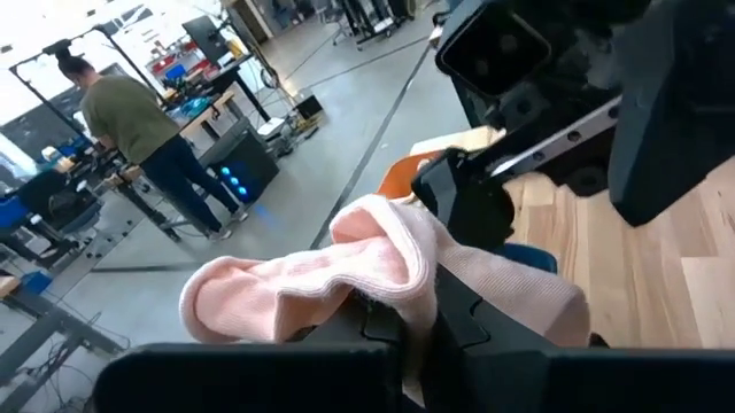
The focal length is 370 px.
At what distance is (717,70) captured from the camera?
0.120 metres

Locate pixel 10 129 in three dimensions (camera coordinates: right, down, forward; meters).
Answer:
(-3.463, -0.779, 3.542)

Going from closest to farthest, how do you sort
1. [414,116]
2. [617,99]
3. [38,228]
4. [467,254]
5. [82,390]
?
[467,254]
[617,99]
[82,390]
[414,116]
[38,228]

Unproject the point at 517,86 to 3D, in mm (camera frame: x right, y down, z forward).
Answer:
(77, -65, 193)

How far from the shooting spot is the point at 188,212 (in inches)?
120.48

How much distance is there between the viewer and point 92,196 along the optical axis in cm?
401.7

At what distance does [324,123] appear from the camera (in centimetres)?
422.7

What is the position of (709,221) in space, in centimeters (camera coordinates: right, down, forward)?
(38.9, 1.4, 42.1)

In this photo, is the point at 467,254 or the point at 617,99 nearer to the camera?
the point at 467,254

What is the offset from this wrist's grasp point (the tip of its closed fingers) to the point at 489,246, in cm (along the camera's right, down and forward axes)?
(5.1, 0.0, 8.2)

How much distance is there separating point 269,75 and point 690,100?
500.8cm

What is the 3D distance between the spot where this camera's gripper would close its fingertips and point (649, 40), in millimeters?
116

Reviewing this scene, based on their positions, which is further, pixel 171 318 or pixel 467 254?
pixel 171 318

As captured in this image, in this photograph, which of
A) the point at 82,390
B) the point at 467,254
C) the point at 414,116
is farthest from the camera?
the point at 414,116

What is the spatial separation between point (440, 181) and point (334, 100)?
465.7 cm

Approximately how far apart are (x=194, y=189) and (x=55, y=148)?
6.009 feet

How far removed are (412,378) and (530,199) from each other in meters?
0.572

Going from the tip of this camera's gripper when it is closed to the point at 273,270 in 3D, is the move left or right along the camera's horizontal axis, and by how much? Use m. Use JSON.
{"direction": "left", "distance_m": 0.037}

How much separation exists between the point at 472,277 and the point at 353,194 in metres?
2.614

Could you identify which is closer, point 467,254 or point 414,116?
point 467,254

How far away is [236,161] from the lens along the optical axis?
3394mm

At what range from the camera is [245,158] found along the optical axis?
11.409ft

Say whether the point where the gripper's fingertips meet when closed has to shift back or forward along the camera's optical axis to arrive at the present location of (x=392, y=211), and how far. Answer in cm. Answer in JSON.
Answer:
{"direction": "back", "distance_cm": 1.9}

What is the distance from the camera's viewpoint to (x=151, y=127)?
2640 mm

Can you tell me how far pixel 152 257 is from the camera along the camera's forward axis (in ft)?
11.903

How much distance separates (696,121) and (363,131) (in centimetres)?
348.8

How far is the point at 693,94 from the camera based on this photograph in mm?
118
